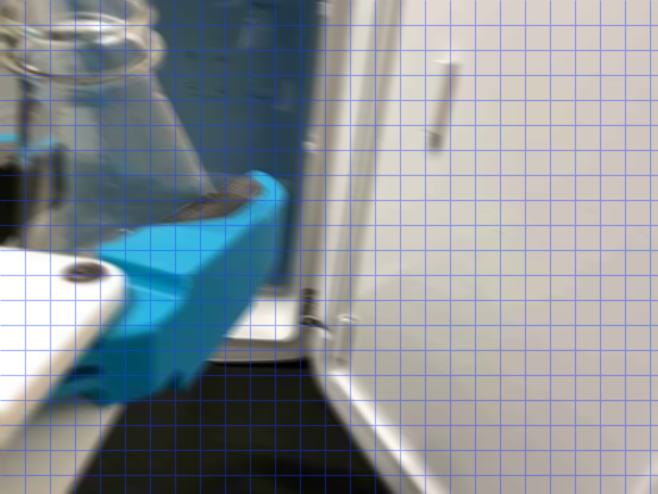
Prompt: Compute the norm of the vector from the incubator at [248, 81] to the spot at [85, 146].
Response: around 42.4 cm

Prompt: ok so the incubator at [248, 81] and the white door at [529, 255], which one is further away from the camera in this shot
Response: the incubator

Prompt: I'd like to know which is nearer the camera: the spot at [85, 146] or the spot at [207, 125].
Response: the spot at [85, 146]

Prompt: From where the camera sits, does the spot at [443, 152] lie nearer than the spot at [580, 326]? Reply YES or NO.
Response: NO

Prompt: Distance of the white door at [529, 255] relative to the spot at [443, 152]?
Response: around 6.8 cm

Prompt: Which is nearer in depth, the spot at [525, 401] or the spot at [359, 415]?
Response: the spot at [525, 401]

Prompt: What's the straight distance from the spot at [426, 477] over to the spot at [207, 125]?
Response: around 39.9 cm

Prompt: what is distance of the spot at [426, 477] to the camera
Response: around 27.4 cm

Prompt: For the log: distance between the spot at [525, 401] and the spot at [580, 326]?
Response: around 4.7 cm

